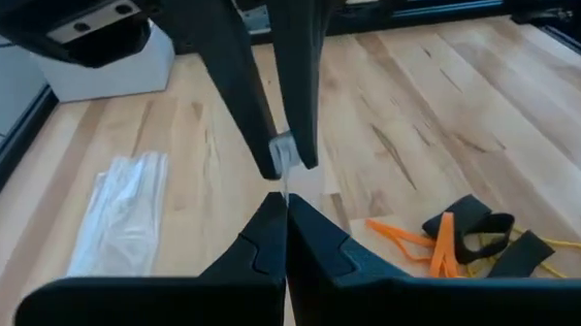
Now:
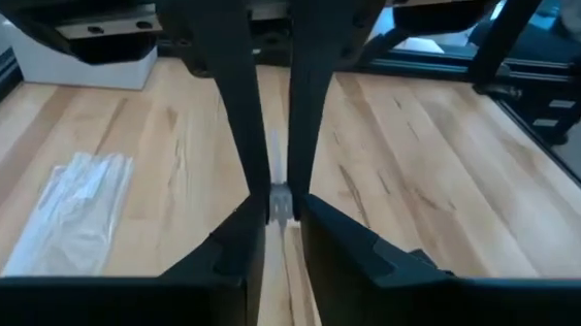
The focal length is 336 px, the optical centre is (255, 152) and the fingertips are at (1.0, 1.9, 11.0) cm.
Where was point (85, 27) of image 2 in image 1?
[71, 26]
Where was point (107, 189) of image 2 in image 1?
[147, 186]
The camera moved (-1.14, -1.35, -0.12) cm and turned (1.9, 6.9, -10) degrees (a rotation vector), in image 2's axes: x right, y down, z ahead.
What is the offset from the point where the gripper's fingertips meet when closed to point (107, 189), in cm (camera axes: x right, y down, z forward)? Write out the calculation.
Same point in image 1: (147, 186)
Lens distortion: small
With the camera's turn undone = (147, 186) rotated by (-1.9, -6.9, 10) degrees = (95, 175)
Parallax in y = 175 - 189 = -14 px
Pixels from centre = 175 - 152 = 23 px
Depth = (focal length * move down - pixels from centre * move ahead) / parallax = (336 * (-1.35) - 23 * (-0.12)) / (-14) = (-453.6 - (-2.76)) / (-14) = -450.84 / (-14) = 32.2 cm
Right of the camera = (x - centre x) * depth / focal length = (107 - 255) * 32.2 / 336 = -14.2 cm
Down from the camera = (y - centre y) * depth / focal length = (189 - 152) * 32.2 / 336 = 3.5 cm
Offset = (right, down, depth) - fingertips = (-14.2, 3.5, 32.2) - (1.0, 1.9, 11.0) = (-15.2, 1.6, 21.2) cm
Is that point where the fingertips would close? no
